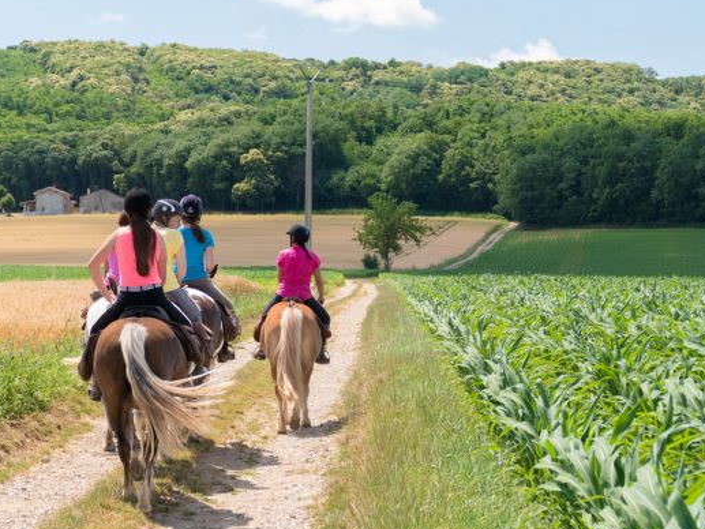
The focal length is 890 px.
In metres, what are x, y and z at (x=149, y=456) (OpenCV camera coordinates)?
(-1.69, 1.60, 7.51)

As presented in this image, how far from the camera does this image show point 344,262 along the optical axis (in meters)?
72.9

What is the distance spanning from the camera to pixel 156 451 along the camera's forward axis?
24.7ft

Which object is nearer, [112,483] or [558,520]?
[558,520]

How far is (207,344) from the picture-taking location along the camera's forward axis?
937 cm

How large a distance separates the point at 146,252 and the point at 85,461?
2.85 metres

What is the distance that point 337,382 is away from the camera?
14.5 metres

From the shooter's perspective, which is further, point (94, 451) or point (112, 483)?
point (94, 451)

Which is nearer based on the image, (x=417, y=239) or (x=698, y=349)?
(x=698, y=349)

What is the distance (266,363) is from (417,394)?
279 inches

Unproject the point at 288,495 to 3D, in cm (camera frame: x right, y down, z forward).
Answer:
(-57, 205, 795)

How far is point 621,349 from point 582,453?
3971mm

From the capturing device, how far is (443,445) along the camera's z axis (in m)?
6.88

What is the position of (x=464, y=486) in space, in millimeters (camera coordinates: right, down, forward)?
(714, 1415, 5673)

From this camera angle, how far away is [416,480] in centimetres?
606

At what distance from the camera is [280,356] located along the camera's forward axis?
10.7 meters

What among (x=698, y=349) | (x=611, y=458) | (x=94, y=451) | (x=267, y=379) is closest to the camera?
(x=611, y=458)

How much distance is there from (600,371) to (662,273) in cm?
5699

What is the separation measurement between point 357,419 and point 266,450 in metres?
1.53

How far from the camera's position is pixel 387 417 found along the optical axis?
8.81 metres

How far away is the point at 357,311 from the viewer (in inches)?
1187

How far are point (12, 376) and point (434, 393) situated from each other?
4985mm

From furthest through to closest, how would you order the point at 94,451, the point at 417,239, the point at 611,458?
the point at 417,239 > the point at 94,451 > the point at 611,458
